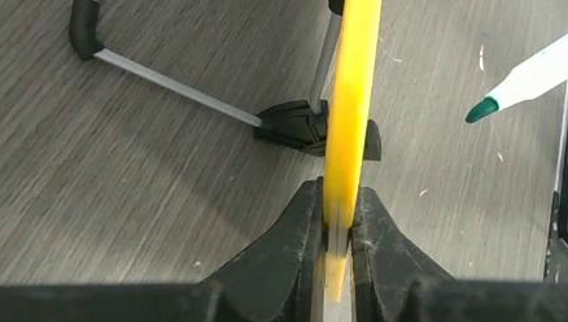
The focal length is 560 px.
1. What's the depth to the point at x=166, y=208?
25.5 centimeters.
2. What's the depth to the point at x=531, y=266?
46.5 centimeters.
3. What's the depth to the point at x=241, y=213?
28.0 centimeters.
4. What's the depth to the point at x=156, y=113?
26.0 centimeters.
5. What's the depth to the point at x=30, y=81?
22.7 centimeters.
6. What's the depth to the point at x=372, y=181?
34.9 centimeters.
